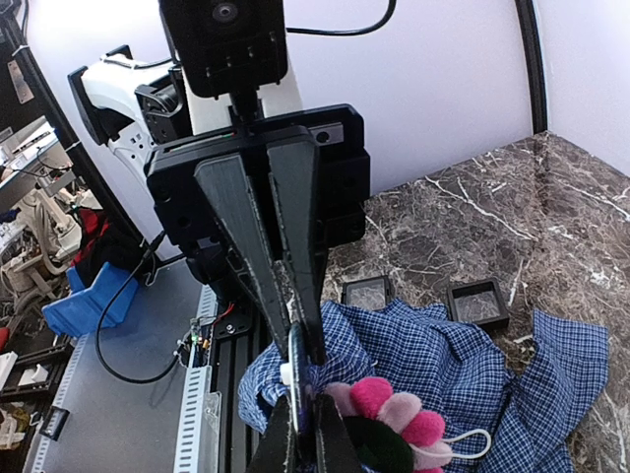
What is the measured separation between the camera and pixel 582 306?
1.033ft

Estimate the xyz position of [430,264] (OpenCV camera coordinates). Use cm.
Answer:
(18.5, 4.0, 47.8)

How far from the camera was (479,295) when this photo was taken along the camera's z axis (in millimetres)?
396

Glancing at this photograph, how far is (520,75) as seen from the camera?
0.601 m

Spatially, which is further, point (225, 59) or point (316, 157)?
point (316, 157)

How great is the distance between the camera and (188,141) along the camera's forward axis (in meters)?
0.141

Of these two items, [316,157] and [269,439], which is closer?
[269,439]

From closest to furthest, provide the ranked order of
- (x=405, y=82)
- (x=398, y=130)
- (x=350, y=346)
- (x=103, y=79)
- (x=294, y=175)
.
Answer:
1. (x=294, y=175)
2. (x=350, y=346)
3. (x=103, y=79)
4. (x=405, y=82)
5. (x=398, y=130)

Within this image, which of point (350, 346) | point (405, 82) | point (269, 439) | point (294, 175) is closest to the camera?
point (269, 439)

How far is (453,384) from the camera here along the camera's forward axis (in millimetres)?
280

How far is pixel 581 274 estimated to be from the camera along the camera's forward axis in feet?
1.137

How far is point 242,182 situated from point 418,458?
12.6 cm

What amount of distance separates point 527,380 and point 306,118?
0.317 metres

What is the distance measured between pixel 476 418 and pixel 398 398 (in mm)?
205

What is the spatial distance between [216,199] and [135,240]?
0.709 m

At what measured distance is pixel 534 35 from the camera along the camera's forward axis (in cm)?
52.9

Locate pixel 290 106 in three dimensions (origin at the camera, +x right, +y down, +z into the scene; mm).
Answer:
(-7, -60, 148)

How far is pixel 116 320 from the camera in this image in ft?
2.106

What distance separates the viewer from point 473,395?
0.831ft

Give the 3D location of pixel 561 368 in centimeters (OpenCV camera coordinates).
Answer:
(26.6, 13.6, 26.4)

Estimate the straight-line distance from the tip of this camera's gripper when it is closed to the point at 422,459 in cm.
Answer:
5.9

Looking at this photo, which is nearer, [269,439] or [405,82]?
[269,439]

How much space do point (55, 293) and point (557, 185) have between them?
9.239 ft

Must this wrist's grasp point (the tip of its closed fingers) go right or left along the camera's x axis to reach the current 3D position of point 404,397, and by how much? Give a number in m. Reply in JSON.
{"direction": "right", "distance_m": 0.038}

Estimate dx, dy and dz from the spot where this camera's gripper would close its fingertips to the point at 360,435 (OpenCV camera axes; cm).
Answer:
(1.7, 1.2, 0.3)

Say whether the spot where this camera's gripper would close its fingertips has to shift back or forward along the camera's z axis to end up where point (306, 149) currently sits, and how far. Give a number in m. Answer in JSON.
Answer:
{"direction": "forward", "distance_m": 0.029}

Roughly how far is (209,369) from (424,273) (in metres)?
0.352
